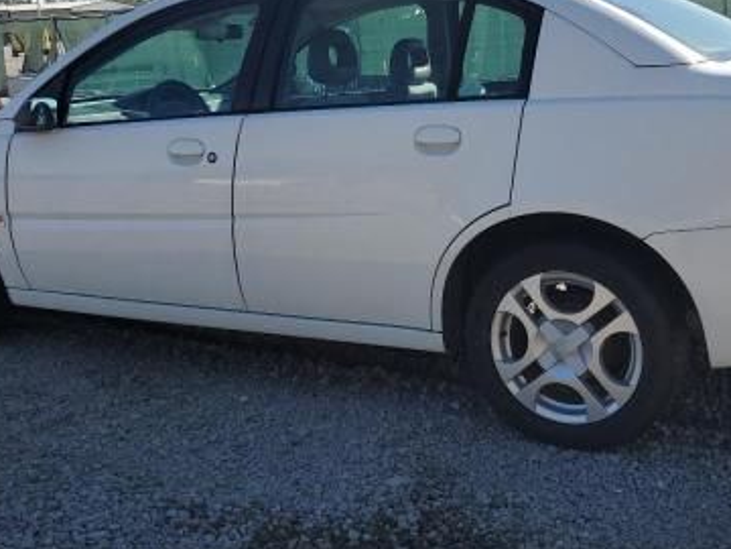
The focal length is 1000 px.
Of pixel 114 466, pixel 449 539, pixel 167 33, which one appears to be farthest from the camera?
pixel 167 33

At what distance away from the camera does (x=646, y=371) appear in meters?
3.34

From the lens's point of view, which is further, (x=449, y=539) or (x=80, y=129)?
(x=80, y=129)

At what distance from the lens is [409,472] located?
3483mm

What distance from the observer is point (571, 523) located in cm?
309

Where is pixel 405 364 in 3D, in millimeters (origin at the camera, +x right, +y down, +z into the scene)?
(178, 403, 4489)

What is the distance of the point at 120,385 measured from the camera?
14.5 feet

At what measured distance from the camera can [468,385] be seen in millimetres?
4218

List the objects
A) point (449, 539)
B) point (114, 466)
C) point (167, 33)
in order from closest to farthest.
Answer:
point (449, 539) → point (114, 466) → point (167, 33)

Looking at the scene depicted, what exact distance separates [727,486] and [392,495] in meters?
1.10

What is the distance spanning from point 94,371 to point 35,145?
1.05m

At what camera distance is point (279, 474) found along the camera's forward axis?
11.5ft

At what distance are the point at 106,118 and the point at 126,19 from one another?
17.3 inches

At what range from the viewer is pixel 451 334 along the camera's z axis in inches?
147

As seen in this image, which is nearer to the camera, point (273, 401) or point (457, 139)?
point (457, 139)

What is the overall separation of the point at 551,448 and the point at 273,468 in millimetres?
991

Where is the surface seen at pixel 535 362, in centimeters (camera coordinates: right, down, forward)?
(61, 32, 358)

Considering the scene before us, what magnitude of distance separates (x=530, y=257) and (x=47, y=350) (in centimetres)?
258

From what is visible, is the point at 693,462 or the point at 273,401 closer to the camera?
the point at 693,462

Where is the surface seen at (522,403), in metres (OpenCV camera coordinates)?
(0.57, 0.46, 3.60)

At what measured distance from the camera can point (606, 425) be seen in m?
3.47

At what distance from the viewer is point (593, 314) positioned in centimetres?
342

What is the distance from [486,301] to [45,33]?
20.9m
